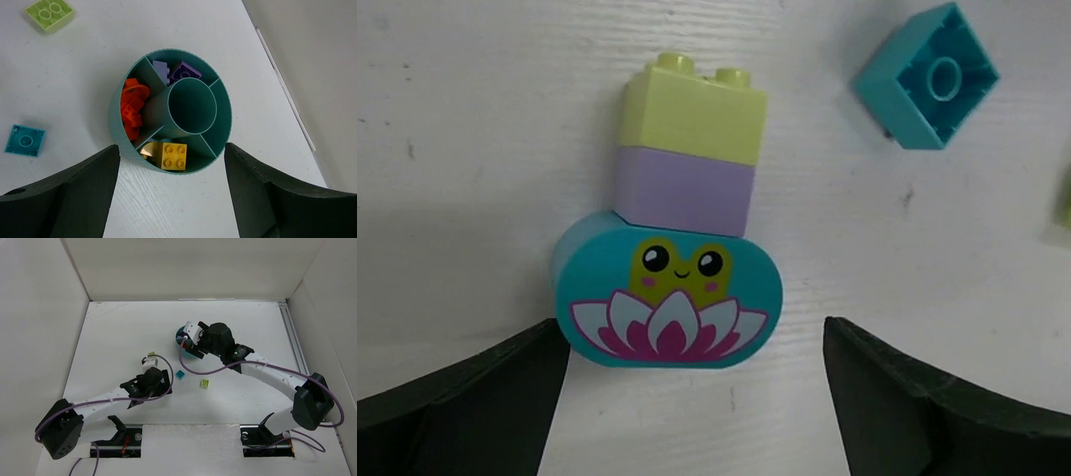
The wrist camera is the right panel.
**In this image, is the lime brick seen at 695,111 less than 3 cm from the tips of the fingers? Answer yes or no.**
no

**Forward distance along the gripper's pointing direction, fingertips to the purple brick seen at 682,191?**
The approach-axis offset between the TCP and the purple brick seen at 682,191 is 1.3 cm.

